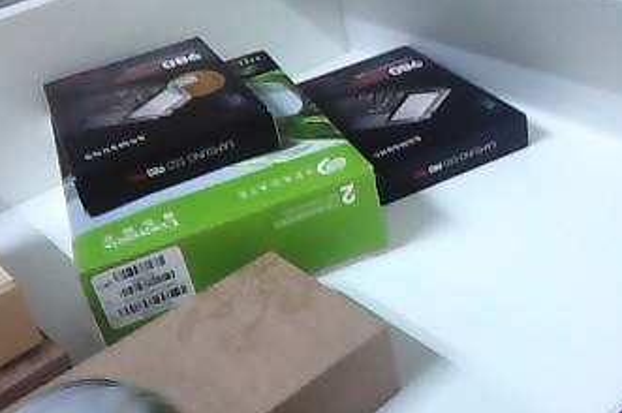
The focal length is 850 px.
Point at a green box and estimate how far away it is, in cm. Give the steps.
Position in the image: (301, 203)
Edge pixels: (72, 235), (346, 141)
Size in pixels = √((346 − 72)² + (235 − 141)²) = 290 px
Actual size ≈ 13.4 cm
Depth = focal length × actual size ÷ size in pixels = 850 × 13.4 ÷ 290 = 39.3 cm
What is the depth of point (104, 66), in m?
0.504
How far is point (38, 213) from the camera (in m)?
0.501
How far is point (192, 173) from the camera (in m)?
0.409
